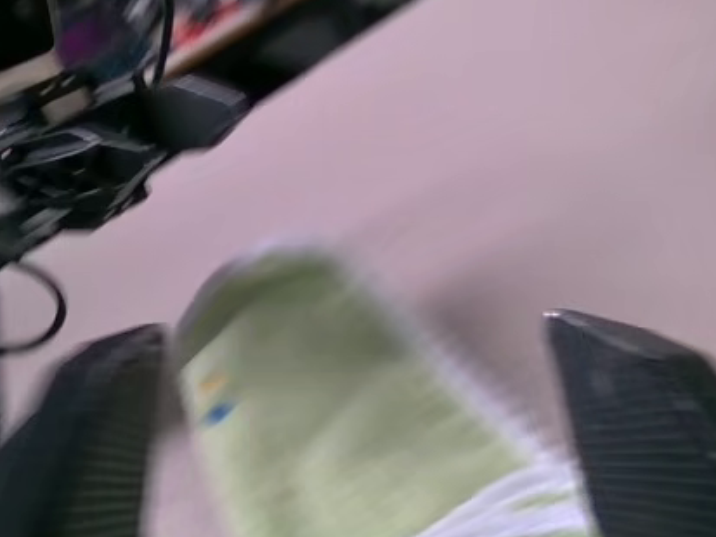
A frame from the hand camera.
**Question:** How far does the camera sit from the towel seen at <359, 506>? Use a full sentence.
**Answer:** Along the camera's viewing axis, the towel seen at <359, 506> is 10.0 inches out.

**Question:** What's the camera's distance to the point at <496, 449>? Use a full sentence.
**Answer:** The point at <496, 449> appears at a camera distance of 9.9 inches.

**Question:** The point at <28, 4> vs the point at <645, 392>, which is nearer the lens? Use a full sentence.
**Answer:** Measured from the camera, the closer of the point at <28, 4> and the point at <645, 392> is the point at <645, 392>.

